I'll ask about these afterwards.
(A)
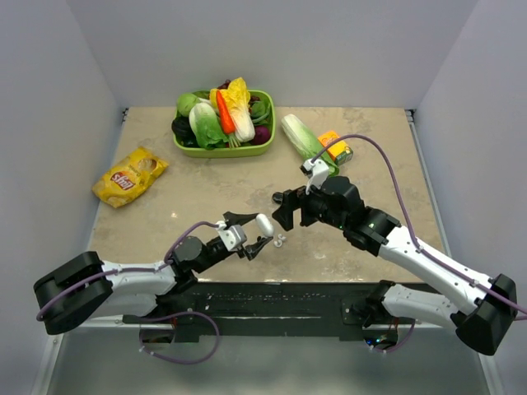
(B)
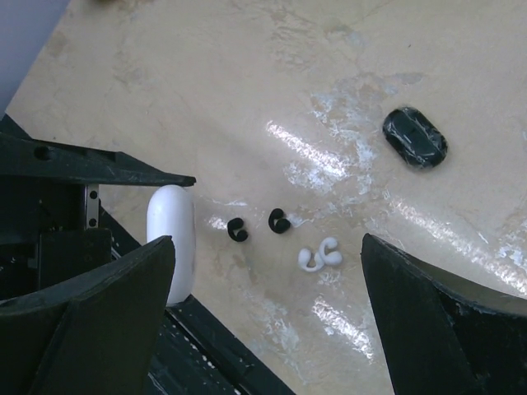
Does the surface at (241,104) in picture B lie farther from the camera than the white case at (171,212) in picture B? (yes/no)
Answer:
Yes.
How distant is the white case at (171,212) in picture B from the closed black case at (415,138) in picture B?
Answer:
23.0 centimeters.
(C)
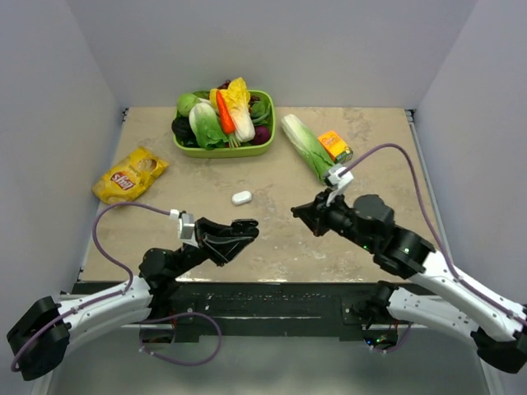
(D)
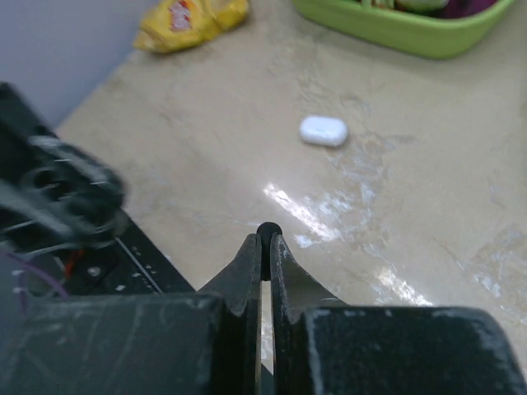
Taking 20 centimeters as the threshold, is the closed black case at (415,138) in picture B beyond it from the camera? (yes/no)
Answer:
Yes.
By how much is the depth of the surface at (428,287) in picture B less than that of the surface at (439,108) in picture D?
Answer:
34.0 centimeters.
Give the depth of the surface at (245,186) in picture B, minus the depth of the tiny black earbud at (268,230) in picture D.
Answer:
22.8 centimeters.
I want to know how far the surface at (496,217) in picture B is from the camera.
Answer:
28.4 centimeters.
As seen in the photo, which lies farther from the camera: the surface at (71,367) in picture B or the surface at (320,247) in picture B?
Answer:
The surface at (320,247) in picture B.
